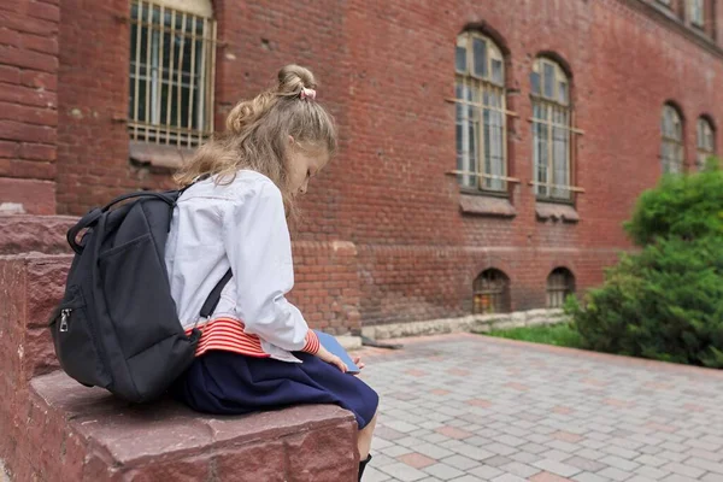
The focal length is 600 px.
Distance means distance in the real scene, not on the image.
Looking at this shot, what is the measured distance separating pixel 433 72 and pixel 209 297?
23.7 feet

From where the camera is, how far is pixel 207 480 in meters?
1.47

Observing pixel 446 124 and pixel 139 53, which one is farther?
pixel 446 124

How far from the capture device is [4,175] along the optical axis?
400cm

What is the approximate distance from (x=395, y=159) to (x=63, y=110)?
3975mm

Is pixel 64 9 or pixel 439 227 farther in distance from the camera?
pixel 439 227

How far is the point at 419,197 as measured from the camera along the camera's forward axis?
8.02 m

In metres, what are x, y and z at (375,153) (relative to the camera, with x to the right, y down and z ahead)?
(0.17, -1.10, 7.51)

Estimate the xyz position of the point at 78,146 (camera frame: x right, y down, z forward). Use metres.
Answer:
(-2.48, -0.83, 5.23)

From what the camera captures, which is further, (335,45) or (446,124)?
(446,124)

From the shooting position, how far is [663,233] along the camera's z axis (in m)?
8.22

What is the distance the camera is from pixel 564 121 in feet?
35.4

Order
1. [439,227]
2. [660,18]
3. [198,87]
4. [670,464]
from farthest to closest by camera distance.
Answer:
1. [660,18]
2. [439,227]
3. [198,87]
4. [670,464]

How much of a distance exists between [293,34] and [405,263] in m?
3.12

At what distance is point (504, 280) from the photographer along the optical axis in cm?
937

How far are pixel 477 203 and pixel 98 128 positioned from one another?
5.43m

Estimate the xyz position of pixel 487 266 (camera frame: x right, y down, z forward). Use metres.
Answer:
(1.87, 0.39, 8.87)

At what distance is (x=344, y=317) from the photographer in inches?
263

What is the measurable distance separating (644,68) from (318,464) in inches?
518

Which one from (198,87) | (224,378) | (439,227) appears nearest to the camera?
(224,378)

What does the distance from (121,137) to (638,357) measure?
6.04m

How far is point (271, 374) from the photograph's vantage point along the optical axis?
1681mm

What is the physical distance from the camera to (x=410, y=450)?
3453mm
